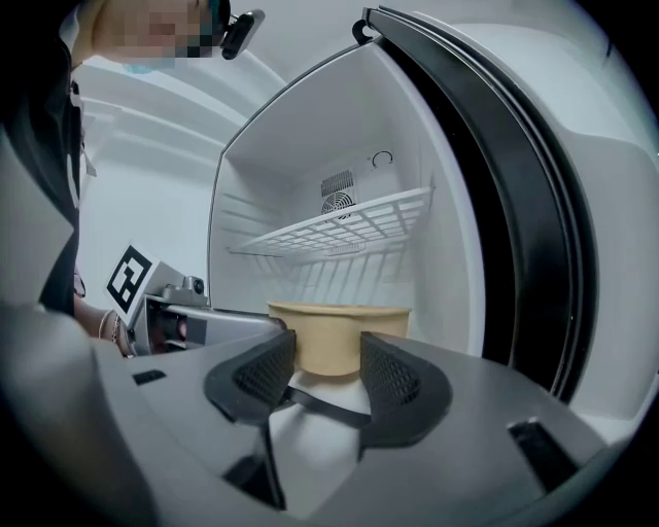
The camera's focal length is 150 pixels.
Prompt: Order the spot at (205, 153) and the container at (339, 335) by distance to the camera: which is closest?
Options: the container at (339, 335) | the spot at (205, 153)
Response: the container at (339, 335)

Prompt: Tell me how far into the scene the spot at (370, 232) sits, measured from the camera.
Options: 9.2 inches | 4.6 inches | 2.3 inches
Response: 9.2 inches

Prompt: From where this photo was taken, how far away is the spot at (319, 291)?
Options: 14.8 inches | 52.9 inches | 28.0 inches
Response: 14.8 inches

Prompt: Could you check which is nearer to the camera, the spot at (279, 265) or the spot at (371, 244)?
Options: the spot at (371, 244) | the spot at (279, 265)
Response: the spot at (371, 244)

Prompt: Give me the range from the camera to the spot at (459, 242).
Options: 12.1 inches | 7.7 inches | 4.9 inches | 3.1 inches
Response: 3.1 inches

